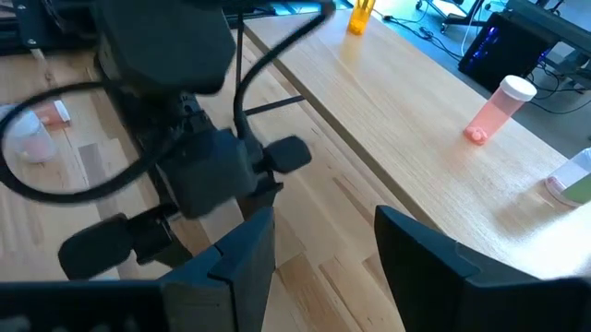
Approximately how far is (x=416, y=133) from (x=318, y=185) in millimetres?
162

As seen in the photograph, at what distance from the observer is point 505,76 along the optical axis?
7.774 feet

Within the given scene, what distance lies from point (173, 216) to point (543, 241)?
0.271m

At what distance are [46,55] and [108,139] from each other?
21.3 cm

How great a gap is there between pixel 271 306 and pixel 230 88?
13.59 inches

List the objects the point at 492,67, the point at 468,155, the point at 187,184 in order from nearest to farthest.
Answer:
the point at 187,184, the point at 468,155, the point at 492,67

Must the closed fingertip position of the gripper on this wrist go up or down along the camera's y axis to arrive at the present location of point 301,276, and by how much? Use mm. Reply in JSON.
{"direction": "down", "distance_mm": 98}

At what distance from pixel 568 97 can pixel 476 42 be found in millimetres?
1011

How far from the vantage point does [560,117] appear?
2.391 meters

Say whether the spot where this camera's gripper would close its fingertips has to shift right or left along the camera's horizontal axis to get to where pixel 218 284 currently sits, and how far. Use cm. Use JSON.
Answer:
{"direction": "left", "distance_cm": 2.6}

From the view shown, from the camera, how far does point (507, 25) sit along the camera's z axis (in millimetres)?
2264

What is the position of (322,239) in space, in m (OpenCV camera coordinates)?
(0.024, 0.085, 0.351)

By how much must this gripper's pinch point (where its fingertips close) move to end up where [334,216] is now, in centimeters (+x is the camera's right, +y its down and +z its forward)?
(3.1, 4.3, 26.6)

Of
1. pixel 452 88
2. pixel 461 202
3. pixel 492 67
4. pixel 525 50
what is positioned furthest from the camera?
pixel 492 67

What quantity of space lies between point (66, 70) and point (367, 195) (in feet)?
1.582

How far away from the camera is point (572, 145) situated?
218.1 centimetres

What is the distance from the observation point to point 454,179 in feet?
0.807

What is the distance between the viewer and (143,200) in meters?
0.338

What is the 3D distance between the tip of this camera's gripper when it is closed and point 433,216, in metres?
0.138

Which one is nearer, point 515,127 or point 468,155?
point 468,155

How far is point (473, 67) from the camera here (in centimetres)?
255.0

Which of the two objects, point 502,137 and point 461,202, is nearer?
point 461,202

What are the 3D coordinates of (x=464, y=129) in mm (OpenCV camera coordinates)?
(160, -37, 293)

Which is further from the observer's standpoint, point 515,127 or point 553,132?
point 553,132

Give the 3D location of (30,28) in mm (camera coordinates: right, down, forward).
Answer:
(-409, -209, 446)

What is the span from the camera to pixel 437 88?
334 mm

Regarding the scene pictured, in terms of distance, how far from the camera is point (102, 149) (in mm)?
369
